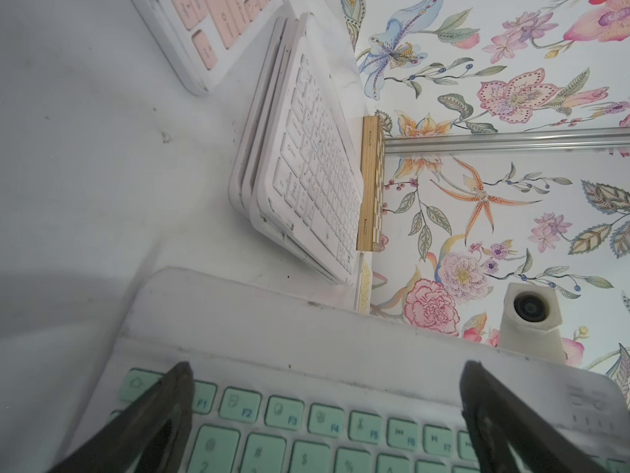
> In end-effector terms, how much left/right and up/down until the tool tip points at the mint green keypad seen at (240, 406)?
The move is 3.2 cm to the left and 0.8 cm down.
